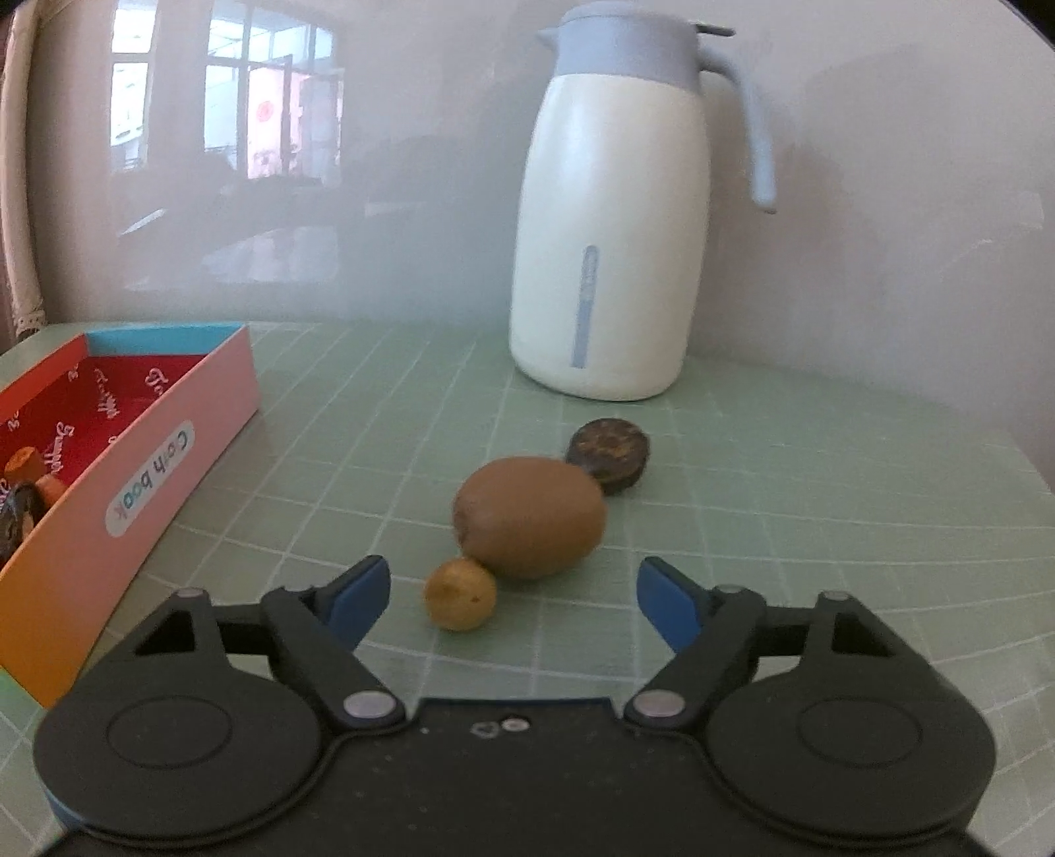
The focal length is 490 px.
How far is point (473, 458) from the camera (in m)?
0.26
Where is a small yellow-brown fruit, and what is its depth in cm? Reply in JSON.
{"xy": [460, 594], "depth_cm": 15.7}
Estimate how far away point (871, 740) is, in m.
0.04
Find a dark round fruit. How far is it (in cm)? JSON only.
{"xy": [608, 455], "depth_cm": 23.1}
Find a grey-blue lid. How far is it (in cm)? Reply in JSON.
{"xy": [629, 46], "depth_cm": 20.9}
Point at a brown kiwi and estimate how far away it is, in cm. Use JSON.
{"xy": [529, 518], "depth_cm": 17.4}
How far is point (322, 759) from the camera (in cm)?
4.6
